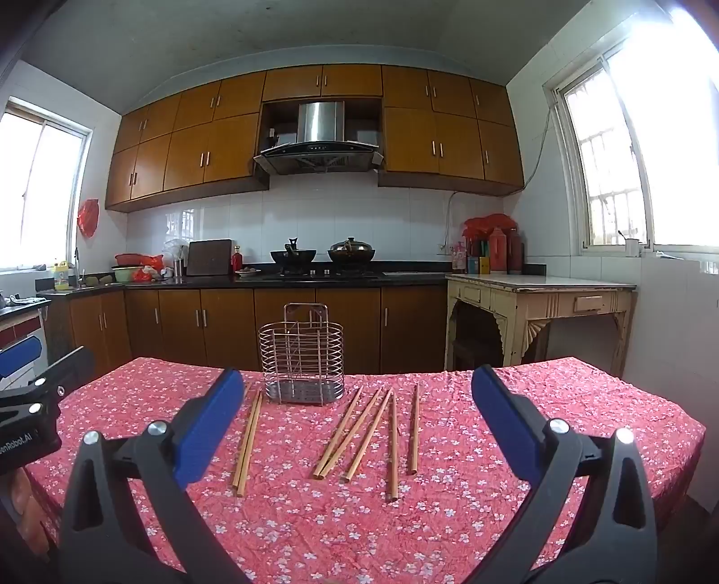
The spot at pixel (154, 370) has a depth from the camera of 0.49 meters.
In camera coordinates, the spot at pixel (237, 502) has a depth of 0.20 meters.
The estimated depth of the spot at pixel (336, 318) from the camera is 1.56 meters.
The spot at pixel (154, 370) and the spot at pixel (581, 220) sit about 2.08 meters from each other.
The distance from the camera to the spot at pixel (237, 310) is 1.53 meters.
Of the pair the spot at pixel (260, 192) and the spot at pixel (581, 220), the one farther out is the spot at pixel (260, 192).
